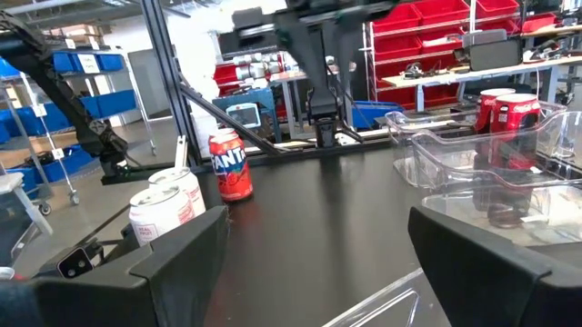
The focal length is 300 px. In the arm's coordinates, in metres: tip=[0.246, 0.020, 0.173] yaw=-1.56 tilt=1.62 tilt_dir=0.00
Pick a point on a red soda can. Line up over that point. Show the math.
Red soda can: pixel (227, 145)
Spot straight below the gripper: below the image
Gap right in the image ≈ -0.140 m
Gap up in the image ≈ 0.424 m
Image right, in the arm's axes = (cos(yaw), sin(yaw)) = (cos(-1.56), sin(-1.56)) = (0.011, -1.000)
Image up, in the arm's axes = (-sin(yaw), cos(yaw)) = (1.000, 0.011)
Move = gap right × image right + gap up × image up = -0.140 × (0.011, -1.000) + 0.424 × (1.000, 0.011) = (0.422, 0.145) m
Target = tip + move = (0.246, 0.020) + (0.422, 0.145) = (0.668, 0.165) m
Distance to move = √(0.422² + 0.145²) = 0.446 m
Lined up before the move (within 0.02 m)? 0.446 ≥ 0.02, so no
